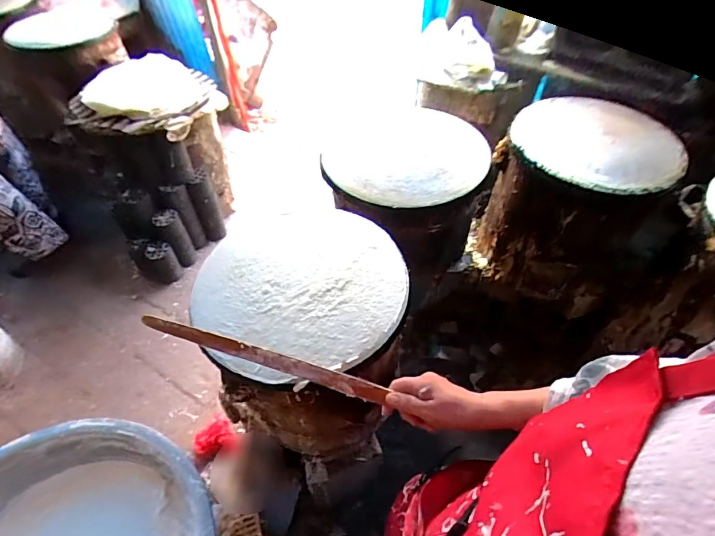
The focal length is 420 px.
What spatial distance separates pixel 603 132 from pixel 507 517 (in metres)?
1.123

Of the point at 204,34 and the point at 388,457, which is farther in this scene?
the point at 204,34

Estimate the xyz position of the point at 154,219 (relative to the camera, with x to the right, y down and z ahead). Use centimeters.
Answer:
(-81.8, -19.5, 170.9)

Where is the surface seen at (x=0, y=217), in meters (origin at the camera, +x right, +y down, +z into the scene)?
(-1.335, -0.190, 1.589)

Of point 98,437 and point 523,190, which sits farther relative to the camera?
point 523,190

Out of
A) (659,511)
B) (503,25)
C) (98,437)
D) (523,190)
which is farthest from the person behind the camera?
(503,25)

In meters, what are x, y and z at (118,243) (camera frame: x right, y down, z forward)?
(-1.137, -0.119, 2.020)

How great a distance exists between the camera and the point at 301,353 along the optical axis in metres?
0.678

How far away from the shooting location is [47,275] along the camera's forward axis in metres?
1.960

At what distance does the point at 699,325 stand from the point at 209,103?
67.07 inches

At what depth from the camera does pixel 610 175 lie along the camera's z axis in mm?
979

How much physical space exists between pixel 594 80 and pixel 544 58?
0.639 ft

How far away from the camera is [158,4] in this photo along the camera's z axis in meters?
2.255

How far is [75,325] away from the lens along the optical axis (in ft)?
6.076

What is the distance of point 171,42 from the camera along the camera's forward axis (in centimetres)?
243.2

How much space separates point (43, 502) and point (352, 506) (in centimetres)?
82.6

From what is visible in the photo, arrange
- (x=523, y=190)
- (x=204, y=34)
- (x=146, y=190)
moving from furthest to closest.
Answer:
(x=204, y=34) > (x=146, y=190) > (x=523, y=190)

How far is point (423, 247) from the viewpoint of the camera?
1.031m

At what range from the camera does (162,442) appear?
741mm

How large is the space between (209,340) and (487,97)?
1272 mm

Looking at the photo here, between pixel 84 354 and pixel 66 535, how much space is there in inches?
42.00

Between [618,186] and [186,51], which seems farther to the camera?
[186,51]

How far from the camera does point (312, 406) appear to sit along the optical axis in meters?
0.753
